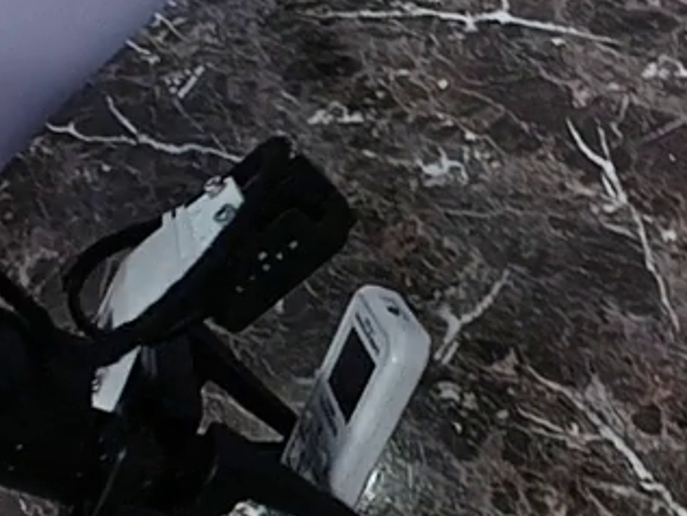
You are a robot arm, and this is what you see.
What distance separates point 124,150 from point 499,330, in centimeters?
They're about 36.7cm apart.
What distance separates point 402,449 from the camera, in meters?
About 0.393m from the camera.
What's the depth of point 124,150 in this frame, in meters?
The camera is 0.616m from point 124,150.
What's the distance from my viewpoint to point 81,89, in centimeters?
I'd estimate 69.6cm.
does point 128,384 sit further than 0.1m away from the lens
yes
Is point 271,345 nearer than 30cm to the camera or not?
no
